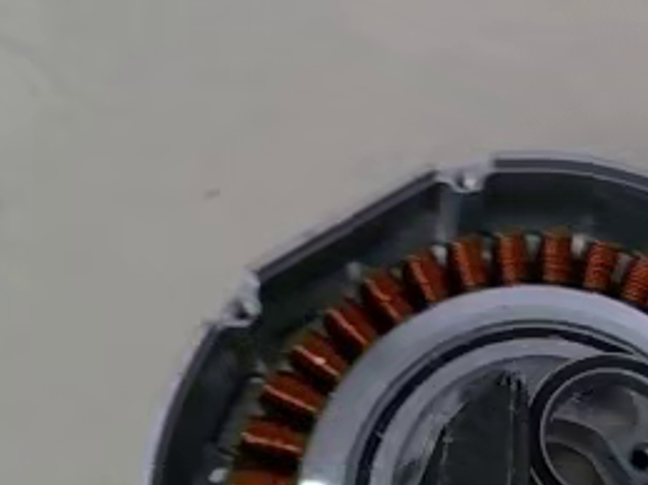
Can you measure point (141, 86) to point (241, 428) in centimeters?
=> 7.1 cm
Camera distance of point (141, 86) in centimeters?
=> 16.4 cm
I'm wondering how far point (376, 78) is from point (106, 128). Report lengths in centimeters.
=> 4.3 cm
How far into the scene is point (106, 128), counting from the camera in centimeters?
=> 16.1 cm
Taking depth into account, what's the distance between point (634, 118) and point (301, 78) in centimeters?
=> 5.5 cm
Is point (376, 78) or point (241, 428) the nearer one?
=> Point (241, 428)
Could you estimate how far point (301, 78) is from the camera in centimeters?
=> 16.4 cm
